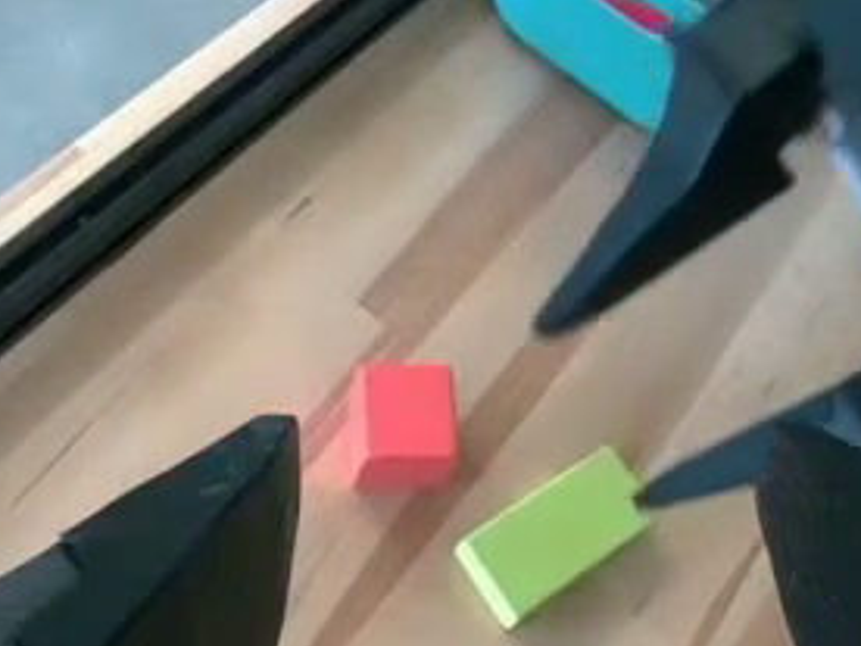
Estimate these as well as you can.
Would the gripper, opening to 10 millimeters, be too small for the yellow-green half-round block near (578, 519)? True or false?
True.

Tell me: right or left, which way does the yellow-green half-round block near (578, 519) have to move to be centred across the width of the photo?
left

